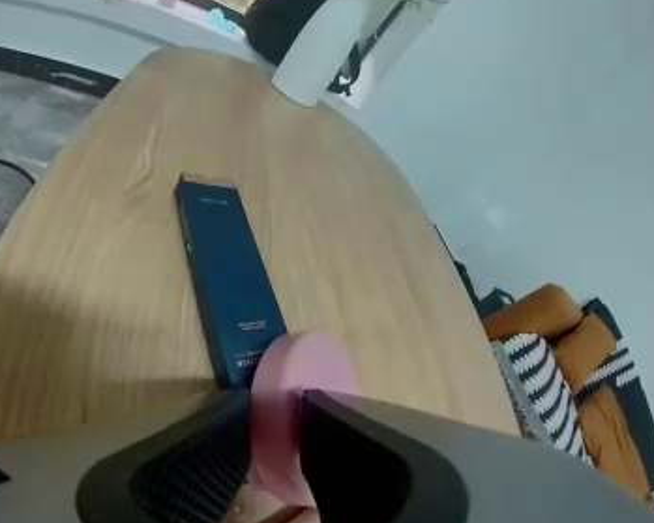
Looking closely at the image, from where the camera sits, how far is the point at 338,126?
50.7cm

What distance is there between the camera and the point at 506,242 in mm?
1456

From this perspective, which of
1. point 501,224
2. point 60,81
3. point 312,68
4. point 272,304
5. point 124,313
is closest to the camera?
point 124,313

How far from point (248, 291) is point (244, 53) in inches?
38.23

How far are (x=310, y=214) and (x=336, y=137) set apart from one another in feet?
0.831

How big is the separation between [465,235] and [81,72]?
200.1 centimetres

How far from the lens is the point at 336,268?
0.821 ft

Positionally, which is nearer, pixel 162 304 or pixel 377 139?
pixel 162 304

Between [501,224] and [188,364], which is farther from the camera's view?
[501,224]

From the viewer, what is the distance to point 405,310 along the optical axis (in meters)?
0.285

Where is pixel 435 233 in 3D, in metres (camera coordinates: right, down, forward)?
(0.189, -0.047, 0.483)

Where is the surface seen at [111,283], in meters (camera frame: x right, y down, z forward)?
(-0.112, 0.013, 0.122)

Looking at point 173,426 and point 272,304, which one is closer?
point 173,426

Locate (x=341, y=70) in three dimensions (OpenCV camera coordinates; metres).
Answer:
(0.071, -0.675, 0.889)

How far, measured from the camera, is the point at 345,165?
1.335 ft

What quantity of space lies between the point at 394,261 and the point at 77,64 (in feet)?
3.832

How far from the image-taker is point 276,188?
10.38 inches

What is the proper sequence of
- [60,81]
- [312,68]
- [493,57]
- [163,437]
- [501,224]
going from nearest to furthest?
1. [163,437]
2. [312,68]
3. [60,81]
4. [493,57]
5. [501,224]

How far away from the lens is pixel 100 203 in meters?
0.138

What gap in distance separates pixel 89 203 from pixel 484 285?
1736 mm

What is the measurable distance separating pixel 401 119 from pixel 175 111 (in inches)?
42.75

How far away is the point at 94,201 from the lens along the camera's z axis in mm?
136

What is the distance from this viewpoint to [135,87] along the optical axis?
21.8 centimetres
